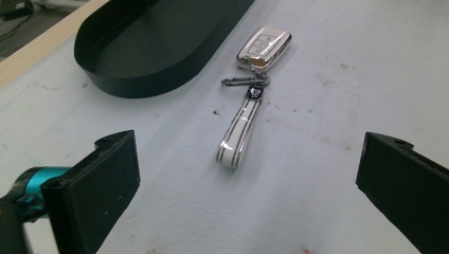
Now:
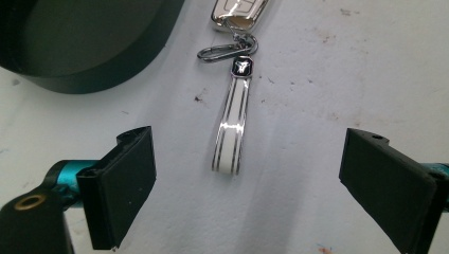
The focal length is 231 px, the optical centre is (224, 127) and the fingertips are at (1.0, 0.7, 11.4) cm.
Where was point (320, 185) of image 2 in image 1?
[309, 193]
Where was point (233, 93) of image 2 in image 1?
[243, 110]
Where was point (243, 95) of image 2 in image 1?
[251, 112]
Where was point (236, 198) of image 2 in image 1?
[233, 192]
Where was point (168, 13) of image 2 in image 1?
[206, 50]
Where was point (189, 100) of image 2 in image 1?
[208, 112]
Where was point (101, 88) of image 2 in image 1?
[143, 95]
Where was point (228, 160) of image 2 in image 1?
[230, 153]
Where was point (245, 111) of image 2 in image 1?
[250, 124]
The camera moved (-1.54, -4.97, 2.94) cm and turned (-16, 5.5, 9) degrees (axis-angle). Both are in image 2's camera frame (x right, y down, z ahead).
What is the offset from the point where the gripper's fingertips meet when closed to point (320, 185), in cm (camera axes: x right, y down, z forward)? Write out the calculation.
Same point in image 1: (309, 193)
Lens distortion: small
Corrected for the turn = (309, 193) rotated by (16, -5.5, -9) degrees = (286, 115)
Parallax in y = 115 - 185 = -70 px
Pixels from centre = 115 - 127 = -12 px
Depth = (focal length * move down - pixels from centre * move ahead) / parallax = (231 * (-4.97) - (-12) * 2.94) / (-70) = (-1148.07 - (-35.28)) / (-70) = -1112.79 / (-70) = 15.9 cm
Right of the camera = (x - centre x) * depth / focal length = (320 - 224) * 15.9 / 231 = 6.6 cm
Down from the camera = (y - centre y) * depth / focal length = (185 - 127) * 15.9 / 231 = 4.0 cm
From the fingertips = (right, down, depth) - fingertips = (6.6, 4.0, 15.9) - (1.0, 0.7, 11.4) = (5.6, 3.3, 4.5) cm
Between the fingers? no
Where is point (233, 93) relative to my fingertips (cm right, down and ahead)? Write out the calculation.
Same point in image 1: (243, 110)
Lens distortion: small
Corrected for the turn = (243, 110) rotated by (16, -5.5, -9) degrees = (213, 41)
Parallax in y = 41 - 93 = -52 px
Pixels from centre = 41 - 127 = -86 px
Depth = (focal length * move down - pixels from centre * move ahead) / parallax = (231 * (-4.97) - (-86) * 2.94) / (-52) = (-1148.07 - (-252.84)) / (-52) = -895.23 / (-52) = 17.2 cm
Right of the camera = (x - centre x) * depth / focal length = (233 - 224) * 17.2 / 231 = 0.7 cm
Down from the camera = (y - centre y) * depth / focal length = (93 - 127) * 17.2 / 231 = -2.5 cm
From the fingertips = (right, down, depth) - fingertips = (0.7, -2.5, 17.2) - (1.0, 0.7, 11.4) = (-0.3, -3.2, 5.8) cm
Between the fingers? no
